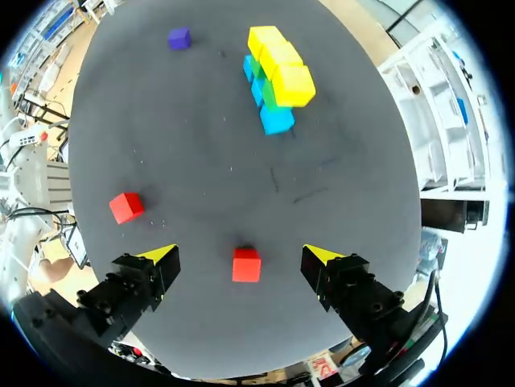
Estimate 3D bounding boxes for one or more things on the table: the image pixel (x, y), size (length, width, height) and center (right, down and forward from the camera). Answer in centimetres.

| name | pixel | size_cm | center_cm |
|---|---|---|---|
| red cube | [125, 207] | [3.5, 3.4, 3.1] | [-16.0, 2.0, 16.9] |
| red cube | [247, 262] | [3.3, 2.9, 3.2] | [-1.2, 8.3, 19.0] |

